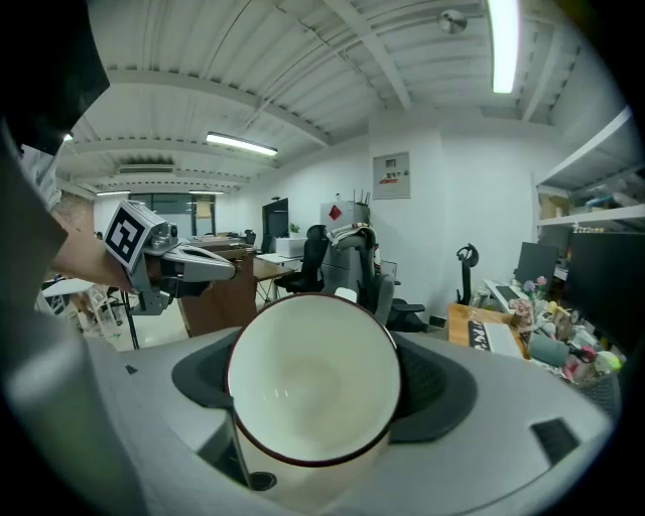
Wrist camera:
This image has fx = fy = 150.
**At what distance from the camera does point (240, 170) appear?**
3.89 m

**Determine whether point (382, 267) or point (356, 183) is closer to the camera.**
point (382, 267)

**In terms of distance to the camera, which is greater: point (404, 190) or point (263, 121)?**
point (263, 121)

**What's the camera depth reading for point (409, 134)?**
1.38 m

